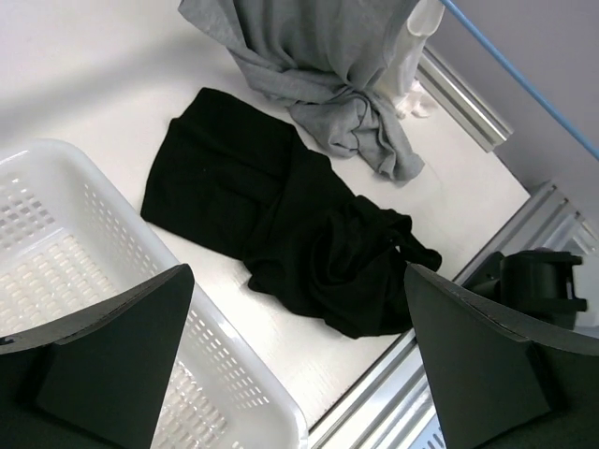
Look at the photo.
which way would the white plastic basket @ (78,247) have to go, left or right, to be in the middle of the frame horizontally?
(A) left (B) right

(B) right

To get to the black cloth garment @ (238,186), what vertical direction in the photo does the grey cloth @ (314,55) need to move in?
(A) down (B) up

(A) down

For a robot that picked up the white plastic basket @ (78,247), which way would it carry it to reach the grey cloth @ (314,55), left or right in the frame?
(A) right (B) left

(A) right

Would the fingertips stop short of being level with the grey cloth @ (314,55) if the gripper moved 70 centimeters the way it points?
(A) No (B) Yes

(A) No

